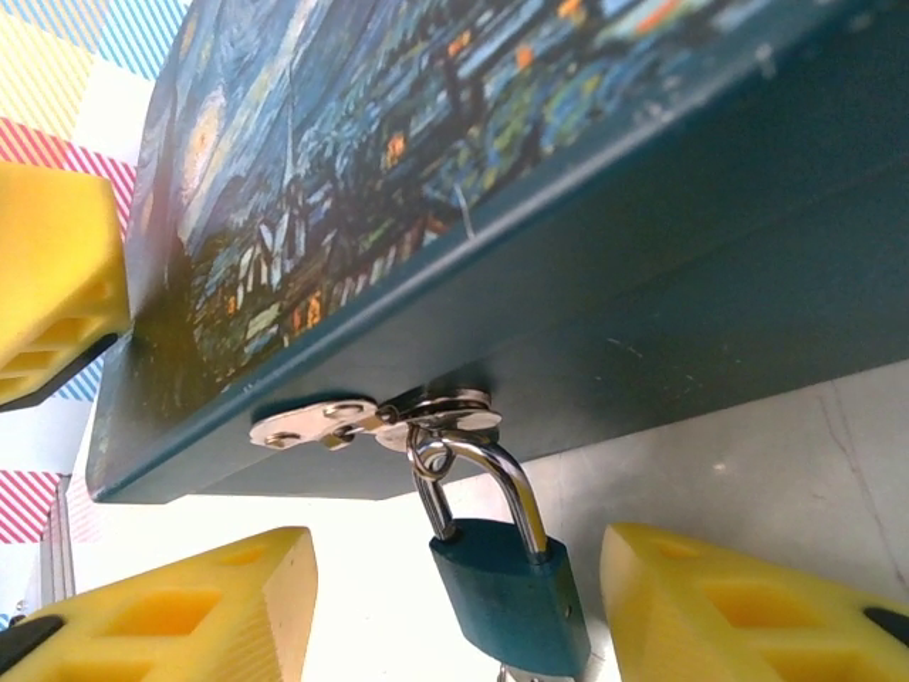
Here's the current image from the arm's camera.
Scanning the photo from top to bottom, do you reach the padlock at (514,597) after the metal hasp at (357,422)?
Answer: yes
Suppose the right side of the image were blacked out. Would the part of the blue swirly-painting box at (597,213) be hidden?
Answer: yes
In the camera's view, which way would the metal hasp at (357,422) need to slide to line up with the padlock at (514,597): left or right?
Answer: right
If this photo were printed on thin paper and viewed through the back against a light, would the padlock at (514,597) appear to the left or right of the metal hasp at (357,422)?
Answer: left
